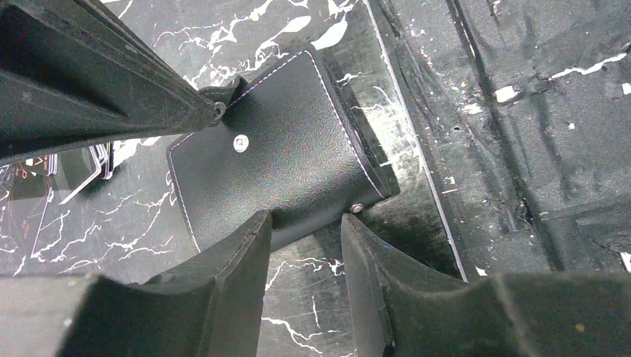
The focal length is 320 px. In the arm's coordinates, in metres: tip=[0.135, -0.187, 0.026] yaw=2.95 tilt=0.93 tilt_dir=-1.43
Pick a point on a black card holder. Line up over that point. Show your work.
Black card holder: at (283, 160)
Spot straight below the gripper: (304, 219)
Offset right in the picture ≈ -0.007 m
Offset up in the picture ≈ 0.027 m
Picture right, in the arm's axes = (cos(yaw), sin(yaw)) = (cos(2.95), sin(2.95)) = (-0.982, 0.190)
Picture up, in the arm's axes = (-sin(yaw), cos(yaw)) = (-0.190, -0.982)
Move = offset right · picture right + offset up · picture up = -0.007 · (-0.982, 0.190) + 0.027 · (-0.190, -0.982) = (0.002, -0.028) m
Goal = tip + move = (0.135, -0.187) + (0.002, -0.028) = (0.137, -0.215) m
Length of the move = √(0.002² + (-0.028)²) = 0.028 m
Lined up already (within 0.02 m)? 0.028 ≥ 0.02, so no
